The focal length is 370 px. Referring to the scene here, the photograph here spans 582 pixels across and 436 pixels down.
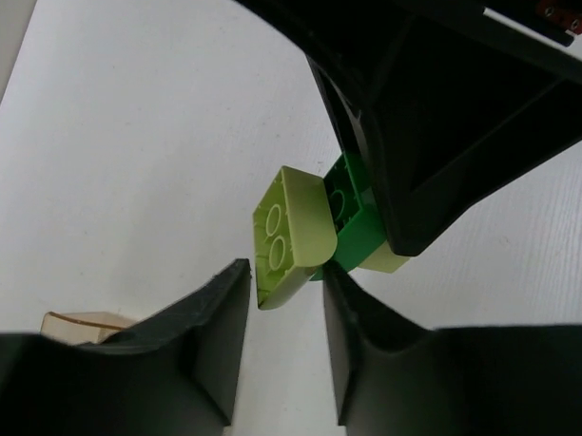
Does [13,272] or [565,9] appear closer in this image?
[565,9]

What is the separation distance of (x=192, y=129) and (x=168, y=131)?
2.9 centimetres

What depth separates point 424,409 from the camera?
0.040 m

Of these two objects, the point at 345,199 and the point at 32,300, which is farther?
the point at 32,300

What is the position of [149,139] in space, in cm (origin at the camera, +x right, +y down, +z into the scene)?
(-15.1, -8.5, 40.3)

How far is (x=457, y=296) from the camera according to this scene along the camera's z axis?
0.288 m

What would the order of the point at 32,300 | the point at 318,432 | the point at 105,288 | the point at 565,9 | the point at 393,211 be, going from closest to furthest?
the point at 565,9 → the point at 393,211 → the point at 318,432 → the point at 105,288 → the point at 32,300

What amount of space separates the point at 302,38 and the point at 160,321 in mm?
66

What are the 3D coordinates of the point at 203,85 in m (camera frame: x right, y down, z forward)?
(-0.092, -0.140, 0.394)

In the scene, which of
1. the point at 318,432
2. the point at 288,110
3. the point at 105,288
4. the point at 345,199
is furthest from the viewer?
the point at 105,288

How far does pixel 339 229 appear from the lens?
0.457 ft

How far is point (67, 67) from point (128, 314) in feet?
1.031

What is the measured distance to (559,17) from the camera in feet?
0.286

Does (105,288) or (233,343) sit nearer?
(233,343)

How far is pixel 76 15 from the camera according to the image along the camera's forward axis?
470 millimetres

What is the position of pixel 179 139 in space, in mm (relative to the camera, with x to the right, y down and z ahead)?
(-116, -82, 391)

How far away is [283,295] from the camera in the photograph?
0.139 m

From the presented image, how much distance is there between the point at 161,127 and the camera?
401 millimetres

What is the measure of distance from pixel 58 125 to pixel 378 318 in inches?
19.25

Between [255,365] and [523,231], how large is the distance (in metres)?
0.248

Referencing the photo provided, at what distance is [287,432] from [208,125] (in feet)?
0.975

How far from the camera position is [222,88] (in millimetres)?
386

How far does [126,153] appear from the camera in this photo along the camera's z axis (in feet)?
1.343
